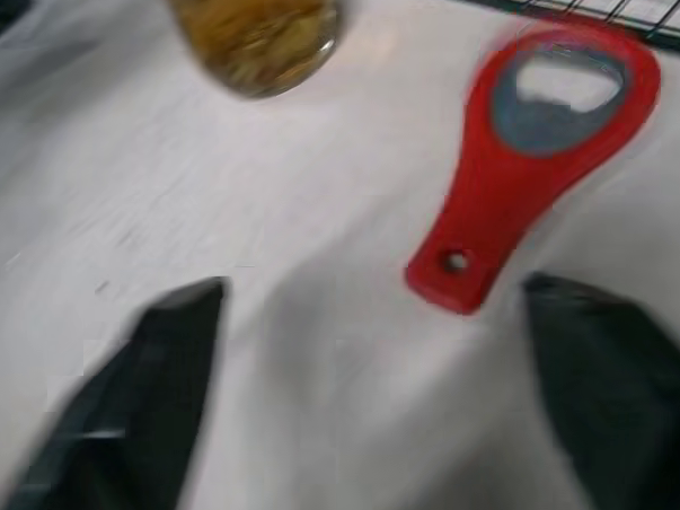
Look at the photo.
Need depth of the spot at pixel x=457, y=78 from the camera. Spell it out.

Fourteen centimetres.

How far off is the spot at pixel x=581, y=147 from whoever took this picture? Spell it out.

Eleven centimetres.

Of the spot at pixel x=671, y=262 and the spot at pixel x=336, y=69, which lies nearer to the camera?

The spot at pixel x=671, y=262.

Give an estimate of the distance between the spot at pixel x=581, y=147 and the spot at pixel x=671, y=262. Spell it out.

Three centimetres.

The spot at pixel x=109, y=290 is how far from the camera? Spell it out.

Fourteen centimetres.

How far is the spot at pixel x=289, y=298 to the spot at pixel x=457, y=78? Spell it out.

Eight centimetres.

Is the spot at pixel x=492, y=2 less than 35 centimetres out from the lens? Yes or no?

Yes.

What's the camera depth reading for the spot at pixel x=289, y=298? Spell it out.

Twelve centimetres.

